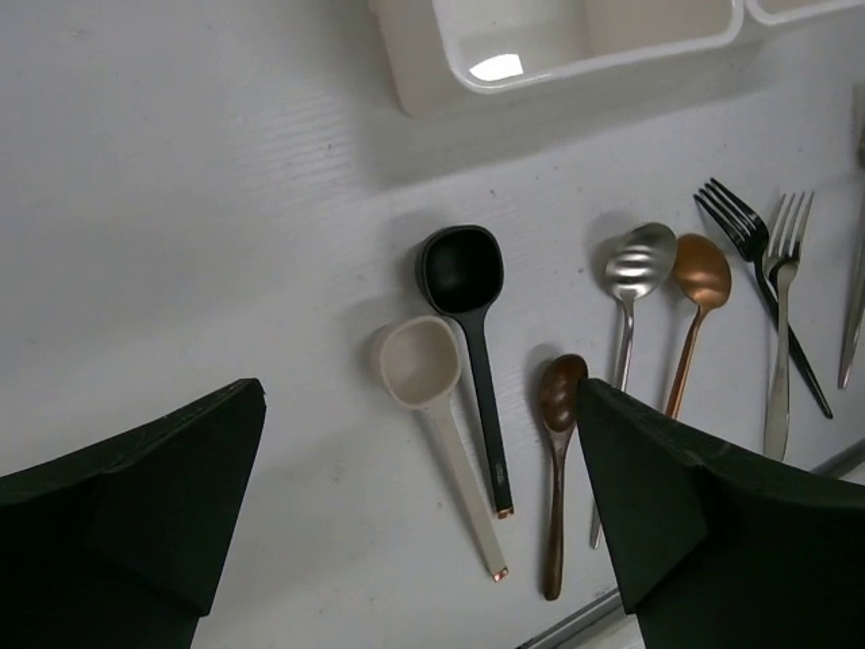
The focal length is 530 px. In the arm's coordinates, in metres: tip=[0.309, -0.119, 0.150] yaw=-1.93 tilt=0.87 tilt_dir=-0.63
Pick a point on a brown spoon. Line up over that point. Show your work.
Brown spoon: pixel (560, 381)
Where the gripper would land: (345, 346)
Error right in the image: about 0.125 m
Error up in the image: about -0.025 m
Image right, in the arm's axes = (cos(yaw), sin(yaw)) = (cos(-1.93), sin(-1.93)) = (-0.352, -0.936)
Image up, in the arm's axes = (-sin(yaw), cos(yaw)) = (0.936, -0.352)
Move = error right * image right + error up * image up = 0.125 * (-0.352, -0.936) + (-0.025) * (0.936, -0.352) = (-0.067, -0.108) m
Goal = tip + move = (0.309, -0.119) + (-0.067, -0.108) = (0.242, -0.227) m
Distance to move = sqrt((-0.067)^2 + (-0.108)^2) = 0.127 m
Lined up to begin with (within 0.02 m)? 0.127 >= 0.02, so no
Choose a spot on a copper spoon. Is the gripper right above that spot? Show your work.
Copper spoon: pixel (700, 271)
Where the gripper would land: (345, 346)
Error right in the image: about 0.224 m
Error up in the image: about 0.041 m
Image right, in the arm's axes = (cos(yaw), sin(yaw)) = (cos(-1.93), sin(-1.93)) = (-0.352, -0.936)
Image up, in the arm's axes = (-sin(yaw), cos(yaw)) = (0.936, -0.352)
Move = error right * image right + error up * image up = 0.224 * (-0.352, -0.936) + 0.041 * (0.936, -0.352) = (-0.040, -0.224) m
Goal = tip + move = (0.309, -0.119) + (-0.040, -0.224) = (0.269, -0.343) m
Distance to move = sqrt((-0.040)^2 + (-0.224)^2) = 0.228 m
Lined up (within 0.02 m)? 0.228 >= 0.02, so no
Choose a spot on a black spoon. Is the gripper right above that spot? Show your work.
Black spoon: pixel (461, 267)
Where the gripper would land: (345, 346)
Error right in the image: about 0.058 m
Error up in the image: about 0.041 m
Image right, in the arm's axes = (cos(yaw), sin(yaw)) = (cos(-1.93), sin(-1.93)) = (-0.352, -0.936)
Image up, in the arm's axes = (-sin(yaw), cos(yaw)) = (0.936, -0.352)
Move = error right * image right + error up * image up = 0.058 * (-0.352, -0.936) + 0.041 * (0.936, -0.352) = (0.018, -0.069) m
Goal = tip + move = (0.309, -0.119) + (0.018, -0.069) = (0.327, -0.188) m
Distance to move = sqrt(0.018^2 + (-0.069)^2) = 0.071 m
Lined up (within 0.02 m)? 0.071 >= 0.02, so no
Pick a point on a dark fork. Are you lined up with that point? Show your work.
Dark fork: pixel (731, 212)
Where the gripper would land: (345, 346)
Error right in the image: about 0.254 m
Error up in the image: about 0.080 m
Image right, in the arm's axes = (cos(yaw), sin(yaw)) = (cos(-1.93), sin(-1.93)) = (-0.352, -0.936)
Image up, in the arm's axes = (-sin(yaw), cos(yaw)) = (0.936, -0.352)
Move = error right * image right + error up * image up = 0.254 * (-0.352, -0.936) + 0.080 * (0.936, -0.352) = (-0.015, -0.266) m
Goal = tip + move = (0.309, -0.119) + (-0.015, -0.266) = (0.294, -0.385) m
Distance to move = sqrt((-0.015)^2 + (-0.266)^2) = 0.266 m
Lined up (within 0.02 m)? 0.266 >= 0.02, so no
